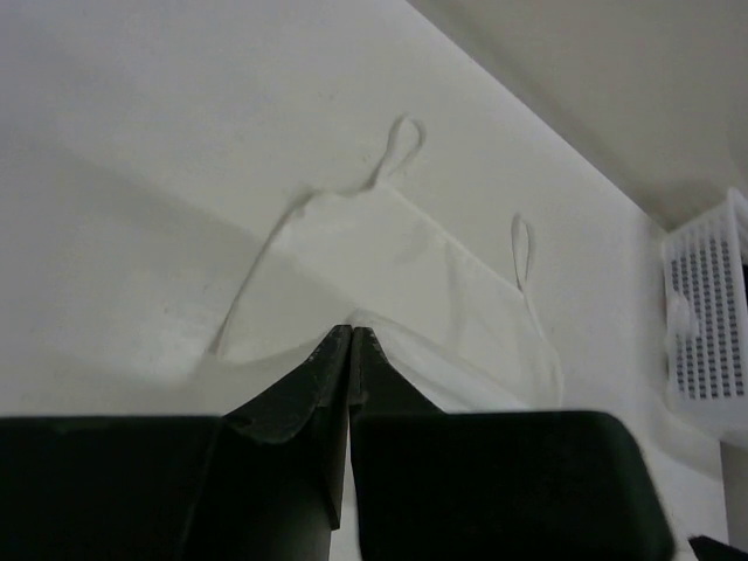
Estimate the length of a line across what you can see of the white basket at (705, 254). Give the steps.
Actual size ≈ 29.3 cm
Edges: (705, 213), (705, 427)
Size in the image = 427 − 213 = 214 px
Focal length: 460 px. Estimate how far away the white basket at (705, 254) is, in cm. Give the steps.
Depth = focal length × actual size / size in the image = 460 × 29.3 / 214 = 63.0 cm
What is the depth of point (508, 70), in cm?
54.5
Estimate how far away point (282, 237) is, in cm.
33.3
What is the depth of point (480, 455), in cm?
3.2
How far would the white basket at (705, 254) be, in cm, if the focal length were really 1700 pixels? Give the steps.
Depth = focal length × actual size / size in the image = 1700 × 29.3 / 214 = 232.8 cm
